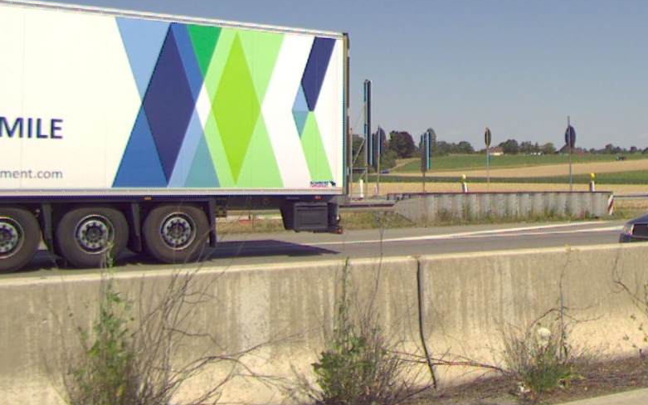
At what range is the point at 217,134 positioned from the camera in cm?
1416

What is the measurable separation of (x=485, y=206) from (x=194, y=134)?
13.4 metres

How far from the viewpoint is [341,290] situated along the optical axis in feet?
16.2

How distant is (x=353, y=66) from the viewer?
15.2m

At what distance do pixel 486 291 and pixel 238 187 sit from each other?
9.14 m

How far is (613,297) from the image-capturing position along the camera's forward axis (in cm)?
607

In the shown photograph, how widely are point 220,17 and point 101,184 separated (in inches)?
131

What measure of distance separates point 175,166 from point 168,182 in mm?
286

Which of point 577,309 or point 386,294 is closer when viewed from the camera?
point 386,294

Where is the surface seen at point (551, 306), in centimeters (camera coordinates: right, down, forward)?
(163, 71, 575)

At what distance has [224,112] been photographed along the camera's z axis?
1420cm

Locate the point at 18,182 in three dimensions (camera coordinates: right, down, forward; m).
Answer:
(-4.54, -0.31, 12.90)

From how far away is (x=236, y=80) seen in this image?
46.7 ft

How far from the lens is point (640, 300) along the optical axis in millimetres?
6136

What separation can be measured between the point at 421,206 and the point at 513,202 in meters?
3.36

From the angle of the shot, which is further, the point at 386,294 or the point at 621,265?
the point at 621,265

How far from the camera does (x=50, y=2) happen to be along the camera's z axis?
13049 millimetres

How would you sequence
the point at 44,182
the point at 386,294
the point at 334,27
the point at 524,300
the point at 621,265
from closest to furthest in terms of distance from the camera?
the point at 386,294
the point at 524,300
the point at 621,265
the point at 44,182
the point at 334,27

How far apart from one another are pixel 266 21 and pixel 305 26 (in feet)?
2.43

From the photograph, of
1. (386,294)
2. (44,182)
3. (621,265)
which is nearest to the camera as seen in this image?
(386,294)

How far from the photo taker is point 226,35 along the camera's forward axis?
14.2 meters

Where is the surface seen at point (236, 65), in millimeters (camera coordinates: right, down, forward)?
(-1479, -2269, 14237)

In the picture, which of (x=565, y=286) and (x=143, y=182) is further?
(x=143, y=182)
